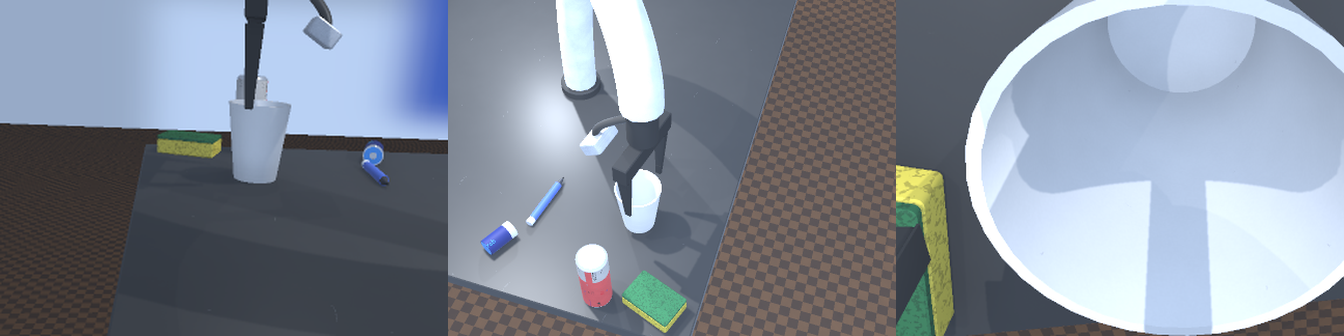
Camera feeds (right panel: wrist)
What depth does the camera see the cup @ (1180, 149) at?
7.1 inches
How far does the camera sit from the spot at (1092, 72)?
6.9 inches
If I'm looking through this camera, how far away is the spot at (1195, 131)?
7.3 inches
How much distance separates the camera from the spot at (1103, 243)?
5.6 inches
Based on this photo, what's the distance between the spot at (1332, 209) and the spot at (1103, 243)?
2.4 inches
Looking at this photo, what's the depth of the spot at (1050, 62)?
5.2 inches
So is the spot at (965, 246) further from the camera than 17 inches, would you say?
nope
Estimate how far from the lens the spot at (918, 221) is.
8.8 inches
